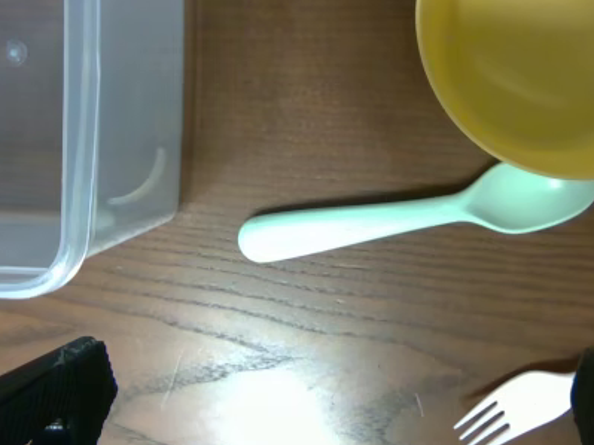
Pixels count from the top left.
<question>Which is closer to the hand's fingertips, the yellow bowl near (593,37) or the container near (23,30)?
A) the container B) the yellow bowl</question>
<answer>B) the yellow bowl</answer>
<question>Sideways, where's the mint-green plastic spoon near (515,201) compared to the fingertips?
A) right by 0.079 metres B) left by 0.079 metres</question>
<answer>A) right by 0.079 metres</answer>
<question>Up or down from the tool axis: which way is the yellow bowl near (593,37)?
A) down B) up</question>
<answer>B) up</answer>
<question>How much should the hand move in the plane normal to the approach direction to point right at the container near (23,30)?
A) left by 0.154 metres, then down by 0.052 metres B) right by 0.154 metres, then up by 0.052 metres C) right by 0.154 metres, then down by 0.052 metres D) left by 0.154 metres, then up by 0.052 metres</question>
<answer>D) left by 0.154 metres, then up by 0.052 metres</answer>
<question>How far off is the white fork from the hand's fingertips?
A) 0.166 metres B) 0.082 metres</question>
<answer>A) 0.166 metres</answer>
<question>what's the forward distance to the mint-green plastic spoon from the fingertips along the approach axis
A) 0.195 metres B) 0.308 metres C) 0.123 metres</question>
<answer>C) 0.123 metres</answer>
